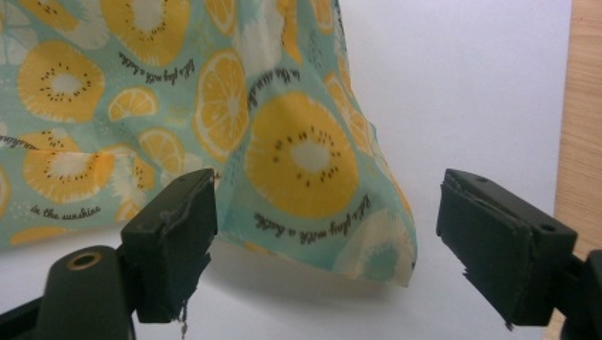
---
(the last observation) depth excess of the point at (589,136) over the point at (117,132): 0.030 m.
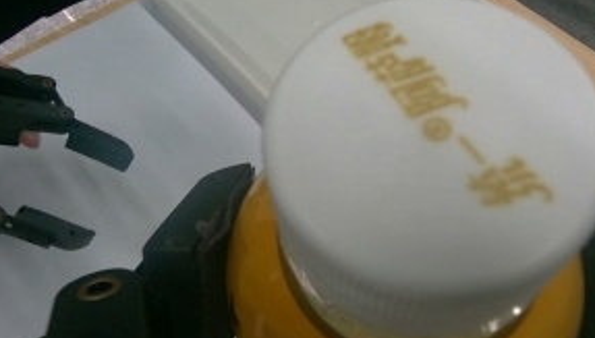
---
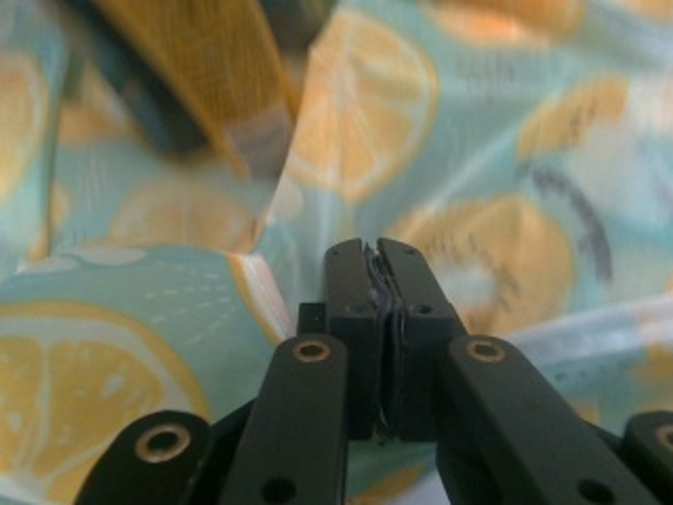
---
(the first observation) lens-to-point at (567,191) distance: 0.205 m.
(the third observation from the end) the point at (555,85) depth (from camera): 0.240 m.
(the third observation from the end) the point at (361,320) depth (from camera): 0.164 m.
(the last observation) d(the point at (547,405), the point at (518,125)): 0.107 m.
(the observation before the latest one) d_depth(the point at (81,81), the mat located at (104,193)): 0.063 m.
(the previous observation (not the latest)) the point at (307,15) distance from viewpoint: 0.445 m.
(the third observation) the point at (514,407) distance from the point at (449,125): 0.106 m.
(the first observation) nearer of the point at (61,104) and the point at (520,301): The point at (520,301).
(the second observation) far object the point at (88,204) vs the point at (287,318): The point at (88,204).
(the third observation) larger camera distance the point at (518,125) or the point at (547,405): The point at (518,125).
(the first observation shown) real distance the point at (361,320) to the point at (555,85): 0.235 m.
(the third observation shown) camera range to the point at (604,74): 0.139 m.
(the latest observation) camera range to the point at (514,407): 0.060 m.
